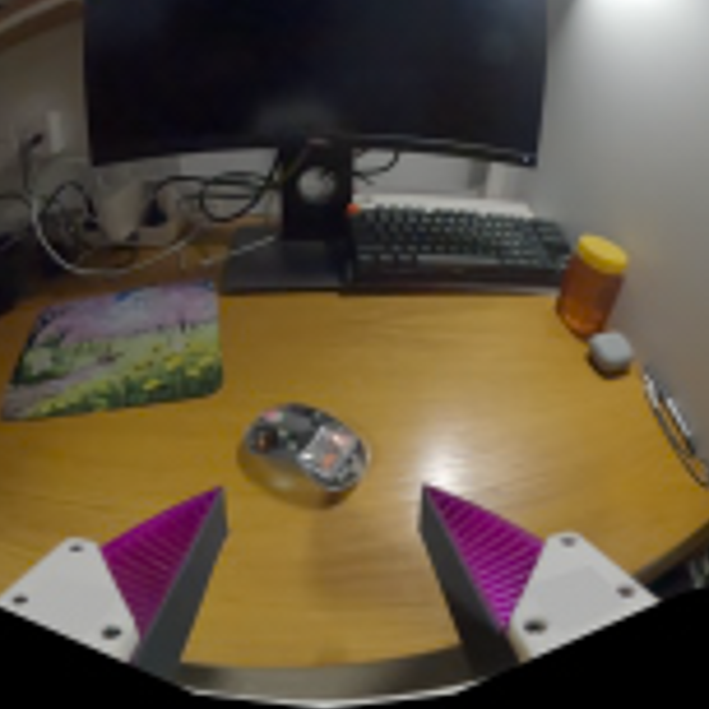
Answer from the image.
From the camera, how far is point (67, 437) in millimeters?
304 millimeters.
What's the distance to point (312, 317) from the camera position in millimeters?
469 millimeters.
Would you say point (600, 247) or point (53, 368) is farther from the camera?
Point (600, 247).
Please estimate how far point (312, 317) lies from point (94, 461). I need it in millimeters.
286 millimeters.
